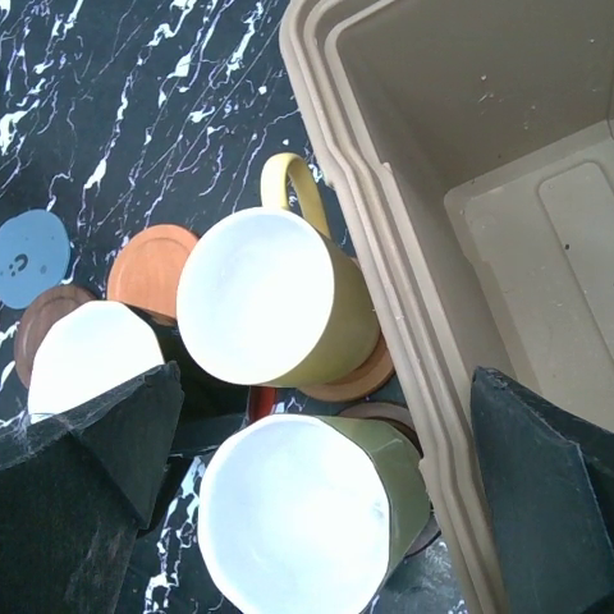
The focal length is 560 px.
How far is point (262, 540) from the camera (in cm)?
22.2
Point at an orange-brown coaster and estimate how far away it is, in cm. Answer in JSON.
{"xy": [143, 275], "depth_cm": 40.2}
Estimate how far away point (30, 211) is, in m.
0.462
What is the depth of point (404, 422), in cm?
31.9
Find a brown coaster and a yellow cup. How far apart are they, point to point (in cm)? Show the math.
Brown coaster: at (60, 299), depth ≈ 42.7 cm
Yellow cup: at (275, 314), depth ≈ 24.6 cm
Difference in the image plane ≈ 19.1 cm
Depth difference = 42.7 - 24.6 = 18.1 cm
Straight-line distance = √(difference in the image plane² + depth difference²) = √(19.1² + 18.1²) = 26.3 cm
